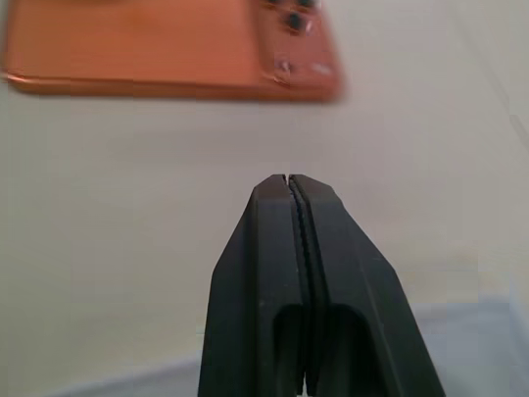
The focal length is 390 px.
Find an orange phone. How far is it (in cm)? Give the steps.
Location: (276, 28)
Edges: (6, 26), (329, 38)
Span in the image = √((329 - 6)² + (38 - 26)²) = 323 px
Real span ≈ 17.7 cm
Distance from the camera = focal length · real span / span in the image = 390 · 17.7 / 323 = 21.4 cm
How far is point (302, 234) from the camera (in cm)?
7.1
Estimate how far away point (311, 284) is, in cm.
6.2
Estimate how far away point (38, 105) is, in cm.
18.0
